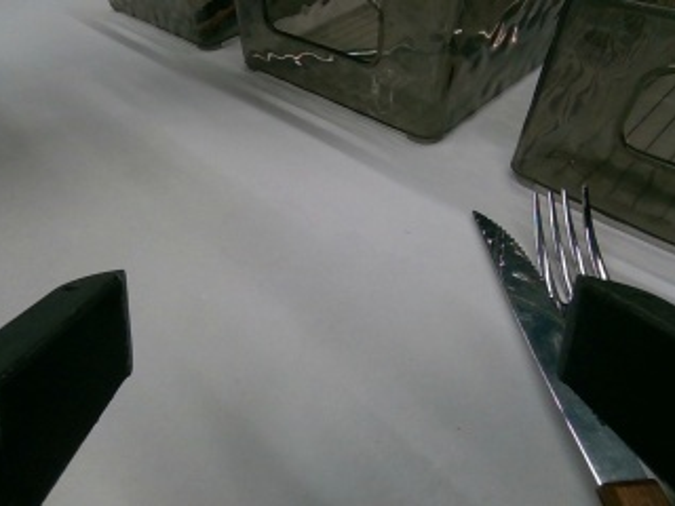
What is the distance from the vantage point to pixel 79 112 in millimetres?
269

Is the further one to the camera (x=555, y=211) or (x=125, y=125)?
(x=125, y=125)

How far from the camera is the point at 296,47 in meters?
0.253

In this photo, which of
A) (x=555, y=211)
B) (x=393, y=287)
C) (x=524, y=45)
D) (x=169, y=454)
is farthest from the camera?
(x=524, y=45)

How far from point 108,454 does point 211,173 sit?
0.135 metres

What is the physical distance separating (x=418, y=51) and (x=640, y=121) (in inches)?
4.67

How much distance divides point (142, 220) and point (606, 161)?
190mm

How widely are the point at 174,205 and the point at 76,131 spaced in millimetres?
103

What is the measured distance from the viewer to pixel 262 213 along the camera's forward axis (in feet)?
0.661

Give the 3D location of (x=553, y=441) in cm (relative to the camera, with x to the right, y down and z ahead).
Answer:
(6.0, 5.3, 13.4)

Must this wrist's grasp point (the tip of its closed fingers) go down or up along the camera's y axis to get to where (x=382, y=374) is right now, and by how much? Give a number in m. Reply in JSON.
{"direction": "down", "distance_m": 0.032}

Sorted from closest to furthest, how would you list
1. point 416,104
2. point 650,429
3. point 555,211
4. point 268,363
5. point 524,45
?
point 650,429, point 268,363, point 555,211, point 416,104, point 524,45

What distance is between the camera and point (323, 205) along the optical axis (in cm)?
20.4

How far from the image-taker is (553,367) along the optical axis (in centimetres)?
14.8

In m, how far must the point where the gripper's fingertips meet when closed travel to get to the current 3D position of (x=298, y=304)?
0.058

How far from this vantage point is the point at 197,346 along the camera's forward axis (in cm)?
15.6

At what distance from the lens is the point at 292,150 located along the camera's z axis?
0.763 feet

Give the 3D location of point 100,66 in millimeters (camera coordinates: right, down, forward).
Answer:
(-170, -134, 312)

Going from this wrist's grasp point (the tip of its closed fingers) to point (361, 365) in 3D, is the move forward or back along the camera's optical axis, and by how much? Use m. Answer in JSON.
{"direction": "forward", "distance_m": 0.038}

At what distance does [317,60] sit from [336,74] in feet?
0.048

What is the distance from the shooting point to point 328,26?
13.12 inches

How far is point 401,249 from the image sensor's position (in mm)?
185

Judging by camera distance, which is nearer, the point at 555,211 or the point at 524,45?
the point at 555,211

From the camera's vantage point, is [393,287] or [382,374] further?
[393,287]

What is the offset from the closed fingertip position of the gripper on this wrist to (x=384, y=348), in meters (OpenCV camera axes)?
(0.017, 0.025, 0.042)

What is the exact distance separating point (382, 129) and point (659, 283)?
0.137 m

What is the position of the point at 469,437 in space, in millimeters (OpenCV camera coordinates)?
(38, 53, 135)
